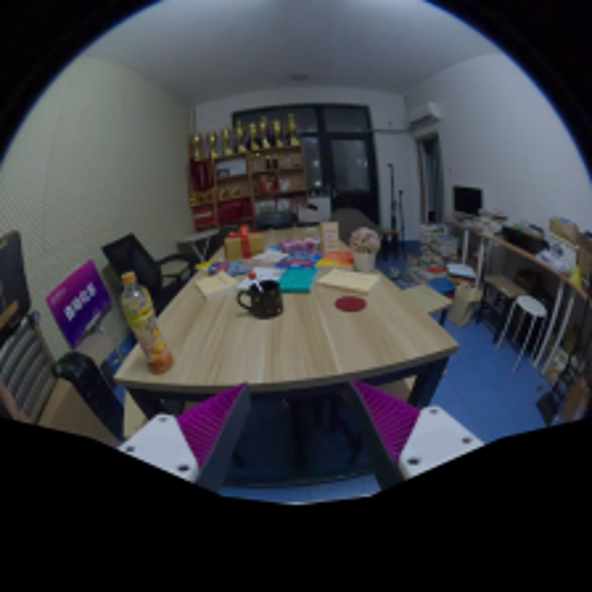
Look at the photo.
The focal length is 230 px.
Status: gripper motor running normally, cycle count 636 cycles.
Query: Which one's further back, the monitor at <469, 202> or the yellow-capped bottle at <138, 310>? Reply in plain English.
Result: In this photo, of the monitor at <469, 202> and the yellow-capped bottle at <138, 310>, the more distant one is the monitor.
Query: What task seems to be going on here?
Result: A gripper approaching items on a table
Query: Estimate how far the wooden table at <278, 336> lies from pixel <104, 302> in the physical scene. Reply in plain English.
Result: As the crow flies, pixel <104, 302> to the wooden table at <278, 336> is 1638 mm.
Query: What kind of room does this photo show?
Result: A cluttered office or workroom
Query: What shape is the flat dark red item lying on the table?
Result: The flat dark red item is round, like a disc.
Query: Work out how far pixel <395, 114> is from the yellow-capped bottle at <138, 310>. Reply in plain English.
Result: Pixel <395, 114> and the yellow-capped bottle at <138, 310> are 4538 mm apart.
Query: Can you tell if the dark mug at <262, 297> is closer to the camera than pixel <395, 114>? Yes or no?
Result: Yes
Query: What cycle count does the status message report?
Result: The status message reports a count of 636 cycles.
